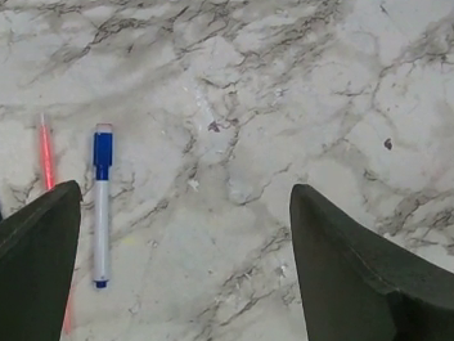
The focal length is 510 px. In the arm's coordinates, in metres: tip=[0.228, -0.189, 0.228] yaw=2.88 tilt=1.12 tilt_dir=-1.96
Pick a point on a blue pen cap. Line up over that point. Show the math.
Blue pen cap: pixel (103, 138)
Going straight down, the gripper lands at: (115, 226)
Offset right in the image ~ -0.013 m
Offset up in the image ~ 0.060 m
Image right, in the arm's axes = (cos(yaw), sin(yaw)) = (cos(2.88), sin(2.88)) = (-0.966, 0.259)
Image up, in the arm's axes = (-sin(yaw), cos(yaw)) = (-0.259, -0.966)
Move = offset right * image right + offset up * image up = -0.013 * (-0.966, 0.259) + 0.060 * (-0.259, -0.966) = (-0.003, -0.061) m
Target = tip + move = (0.228, -0.189) + (-0.003, -0.061) = (0.225, -0.250) m
Length of the move = sqrt((-0.003)**2 + (-0.061)**2) = 0.061 m
Lined up before the move (within 0.02 m)? 0.061 >= 0.02, so no
